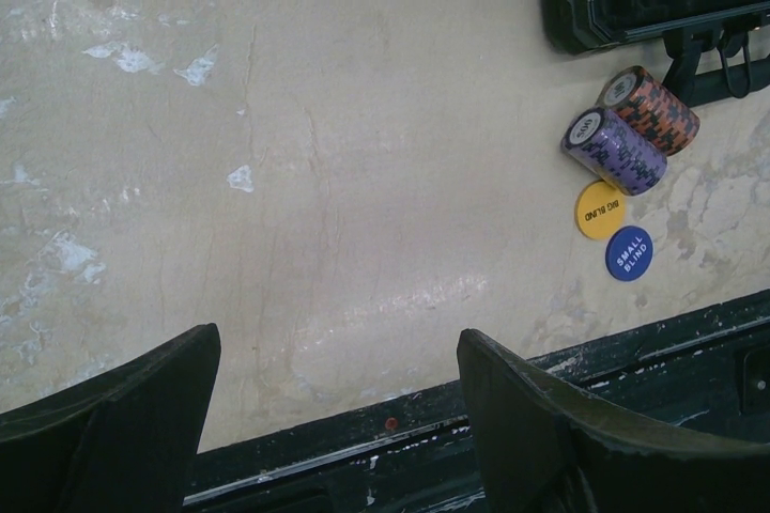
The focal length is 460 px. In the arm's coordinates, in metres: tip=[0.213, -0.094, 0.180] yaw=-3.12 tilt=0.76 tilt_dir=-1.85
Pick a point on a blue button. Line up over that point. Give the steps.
Blue button: at (630, 248)
Where the gripper would land: (278, 264)
Error right in the image ≈ 0.297 m
Error up in the image ≈ 0.007 m
Image right, in the arm's axes = (cos(yaw), sin(yaw)) = (cos(-3.12), sin(-3.12)) = (-1.000, -0.022)
Image up, in the arm's axes = (-sin(yaw), cos(yaw)) = (0.022, -1.000)
Move = error right * image right + error up * image up = 0.297 * (-1.000, -0.022) + 0.007 * (0.022, -1.000) = (-0.297, -0.014) m
New position = tip + move = (0.213, -0.094) + (-0.297, -0.014) = (-0.084, -0.108) m
Distance to move = sqrt((-0.297)^2 + (-0.014)^2) = 0.297 m
Lined up already (within 0.02 m)? 0.297 >= 0.02, so no
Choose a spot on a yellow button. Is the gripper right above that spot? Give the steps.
Yellow button: at (599, 205)
Where the gripper would land: (278, 264)
Error right in the image ≈ 0.260 m
Error up in the image ≈ 0.042 m
Image right, in the arm's axes = (cos(yaw), sin(yaw)) = (cos(-3.12), sin(-3.12)) = (-1.000, -0.022)
Image up, in the arm's axes = (-sin(yaw), cos(yaw)) = (0.022, -1.000)
Move = error right * image right + error up * image up = 0.260 * (-1.000, -0.022) + 0.042 * (0.022, -1.000) = (-0.259, -0.048) m
New position = tip + move = (0.213, -0.094) + (-0.259, -0.048) = (-0.046, -0.142) m
Distance to move = sqrt((-0.259)^2 + (-0.048)^2) = 0.263 m
Lined up (within 0.02 m)? 0.263 >= 0.02, so no
